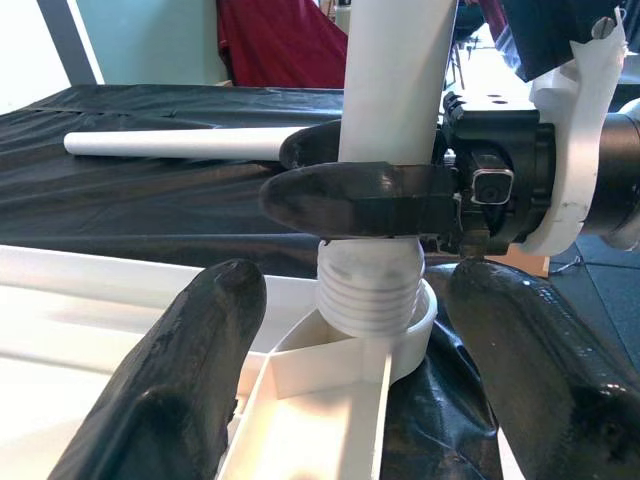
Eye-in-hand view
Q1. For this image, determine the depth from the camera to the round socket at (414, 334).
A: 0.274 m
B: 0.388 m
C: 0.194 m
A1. C

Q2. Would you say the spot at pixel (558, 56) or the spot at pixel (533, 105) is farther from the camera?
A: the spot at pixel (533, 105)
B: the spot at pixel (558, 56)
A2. A

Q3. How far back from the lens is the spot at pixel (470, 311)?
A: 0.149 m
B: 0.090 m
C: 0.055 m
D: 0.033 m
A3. B

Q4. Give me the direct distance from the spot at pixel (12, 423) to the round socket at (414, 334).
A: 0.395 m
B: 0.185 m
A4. B

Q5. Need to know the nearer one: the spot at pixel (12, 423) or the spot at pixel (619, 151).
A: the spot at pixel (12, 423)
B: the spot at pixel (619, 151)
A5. B

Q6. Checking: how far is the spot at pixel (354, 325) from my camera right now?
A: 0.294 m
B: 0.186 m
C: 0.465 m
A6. B

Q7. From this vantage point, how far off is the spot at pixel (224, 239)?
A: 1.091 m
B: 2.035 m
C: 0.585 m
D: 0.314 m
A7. D

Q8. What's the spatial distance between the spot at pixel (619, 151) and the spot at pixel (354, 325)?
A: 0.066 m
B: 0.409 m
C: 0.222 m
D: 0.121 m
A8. D

